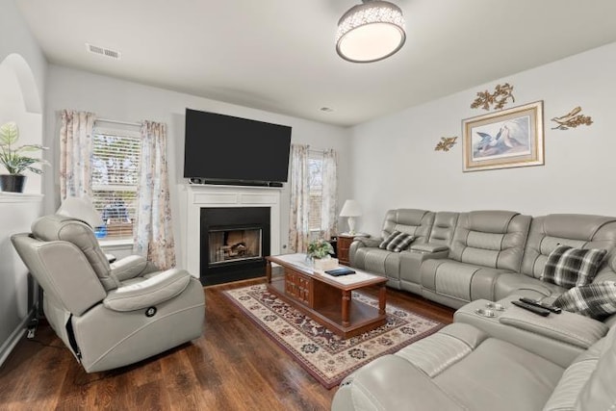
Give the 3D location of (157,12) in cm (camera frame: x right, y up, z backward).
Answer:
(-122, 156, -230)

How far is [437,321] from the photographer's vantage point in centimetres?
281

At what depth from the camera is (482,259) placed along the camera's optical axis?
3.23 m

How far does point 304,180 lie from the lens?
5078 mm

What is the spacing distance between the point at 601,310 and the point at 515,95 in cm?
291

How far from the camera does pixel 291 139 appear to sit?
16.4 ft

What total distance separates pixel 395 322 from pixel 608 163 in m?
2.68

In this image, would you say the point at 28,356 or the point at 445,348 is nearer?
the point at 445,348

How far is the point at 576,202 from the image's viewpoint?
307 centimetres

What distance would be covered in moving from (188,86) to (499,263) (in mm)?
4330

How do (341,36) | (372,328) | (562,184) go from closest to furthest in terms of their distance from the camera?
(341,36) < (372,328) < (562,184)

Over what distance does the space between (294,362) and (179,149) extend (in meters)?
3.21

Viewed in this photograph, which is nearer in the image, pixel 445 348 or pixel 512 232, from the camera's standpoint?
pixel 445 348

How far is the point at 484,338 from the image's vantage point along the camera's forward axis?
59.2 inches

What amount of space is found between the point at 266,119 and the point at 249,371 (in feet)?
12.6

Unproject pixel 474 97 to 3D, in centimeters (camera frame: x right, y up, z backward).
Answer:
(226, 147, -387)

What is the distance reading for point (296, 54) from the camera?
2.95 m

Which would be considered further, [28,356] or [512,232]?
[512,232]

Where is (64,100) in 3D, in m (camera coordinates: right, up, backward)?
(-2.82, 1.22, -3.30)

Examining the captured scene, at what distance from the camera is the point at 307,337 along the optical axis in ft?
8.05

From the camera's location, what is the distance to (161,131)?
3775mm

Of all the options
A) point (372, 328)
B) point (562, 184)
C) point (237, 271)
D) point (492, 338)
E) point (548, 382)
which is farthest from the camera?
point (237, 271)

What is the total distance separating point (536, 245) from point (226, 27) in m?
3.72
